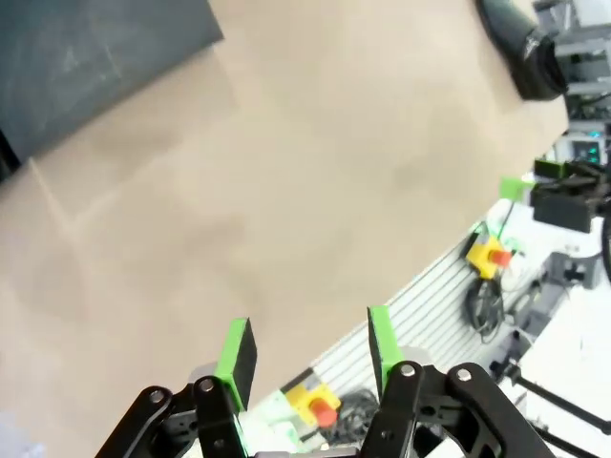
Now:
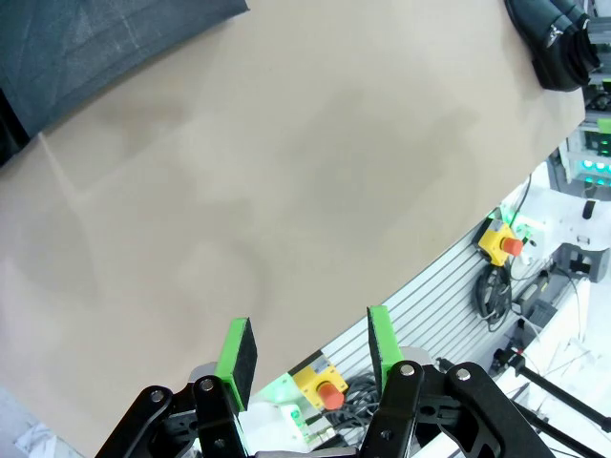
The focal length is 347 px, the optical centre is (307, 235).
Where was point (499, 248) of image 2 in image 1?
[488, 261]
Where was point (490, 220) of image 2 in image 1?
[476, 235]
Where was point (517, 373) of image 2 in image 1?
[514, 383]
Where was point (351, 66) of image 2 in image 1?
[329, 88]
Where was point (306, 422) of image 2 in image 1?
[301, 439]
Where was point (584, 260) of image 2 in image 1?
[578, 269]
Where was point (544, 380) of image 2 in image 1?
[542, 389]
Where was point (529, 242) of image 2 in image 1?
[518, 254]
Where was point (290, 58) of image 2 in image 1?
[269, 82]
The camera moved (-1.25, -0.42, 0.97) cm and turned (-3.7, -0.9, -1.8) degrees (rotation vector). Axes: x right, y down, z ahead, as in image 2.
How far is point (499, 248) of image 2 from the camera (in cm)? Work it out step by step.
In image 1: (488, 261)
Lens distortion: too large to triangulate
Depth by eye ≈ 67.8 cm
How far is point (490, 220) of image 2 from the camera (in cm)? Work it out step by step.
In image 1: (476, 235)
Lens distortion: too large to triangulate
Depth by eye ≈ 72.2 cm
